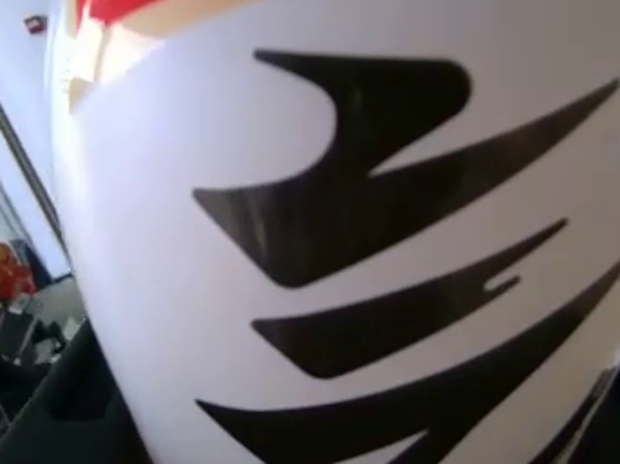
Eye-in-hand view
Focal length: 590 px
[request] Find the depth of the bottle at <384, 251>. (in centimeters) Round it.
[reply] I'd estimate 5 centimeters.
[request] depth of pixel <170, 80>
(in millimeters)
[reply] Roughly 50 millimeters from the viewpoint.
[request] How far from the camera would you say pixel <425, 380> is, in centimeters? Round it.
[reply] 6 centimeters or so.
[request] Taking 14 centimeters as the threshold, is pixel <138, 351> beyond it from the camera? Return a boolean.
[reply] False
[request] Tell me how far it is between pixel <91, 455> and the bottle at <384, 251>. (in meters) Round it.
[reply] Roughly 0.05 meters in a straight line.
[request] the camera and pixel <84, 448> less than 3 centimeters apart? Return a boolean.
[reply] False
